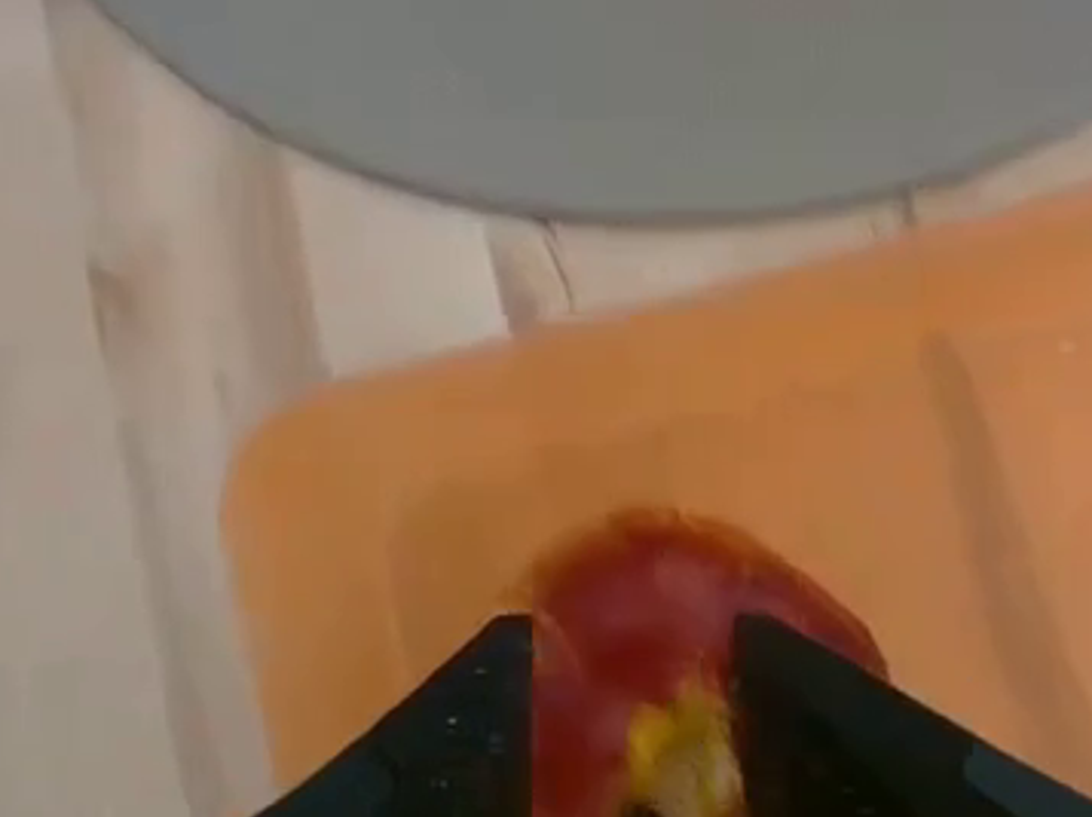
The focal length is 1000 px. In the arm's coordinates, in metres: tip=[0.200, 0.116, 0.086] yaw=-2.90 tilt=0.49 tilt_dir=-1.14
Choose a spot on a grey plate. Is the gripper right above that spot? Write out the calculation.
Grey plate: at (588, 71)
Spot straight below the gripper: (646, 644)
Error right in the picture ≈ -0.012 m
Error up in the picture ≈ 0.121 m
Picture right, in the arm's axes = (cos(yaw), sin(yaw)) = (cos(-2.90), sin(-2.90)) = (-0.971, -0.239)
Picture up, in the arm's axes = (-sin(yaw), cos(yaw)) = (0.239, -0.971)
Move = error right * picture right + error up * picture up = -0.012 * (-0.971, -0.239) + 0.121 * (0.239, -0.971) = (0.041, -0.115) m
New position = tip + move = (0.200, 0.116) + (0.041, -0.115) = (0.241, 0.001) m
Length of the move = sqrt(0.041^2 + (-0.115)^2) = 0.122 m
Lined up (within 0.02 m)? 0.122 >= 0.02, so no
